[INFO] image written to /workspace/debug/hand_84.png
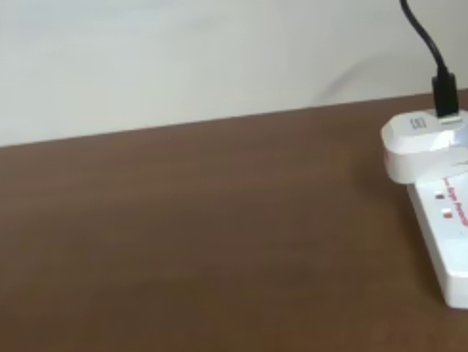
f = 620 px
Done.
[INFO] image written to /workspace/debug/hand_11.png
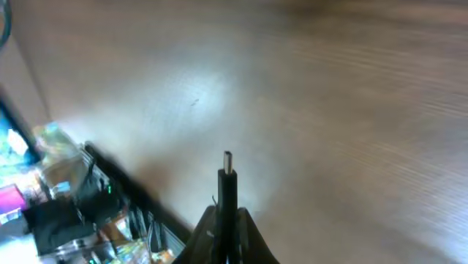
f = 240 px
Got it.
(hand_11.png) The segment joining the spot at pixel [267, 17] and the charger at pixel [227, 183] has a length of 0.12 metres.
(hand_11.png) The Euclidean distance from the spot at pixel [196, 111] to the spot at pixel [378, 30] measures 0.17 metres.
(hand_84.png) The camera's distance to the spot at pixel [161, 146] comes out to 0.60 metres.
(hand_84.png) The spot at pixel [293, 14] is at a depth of 0.58 metres.
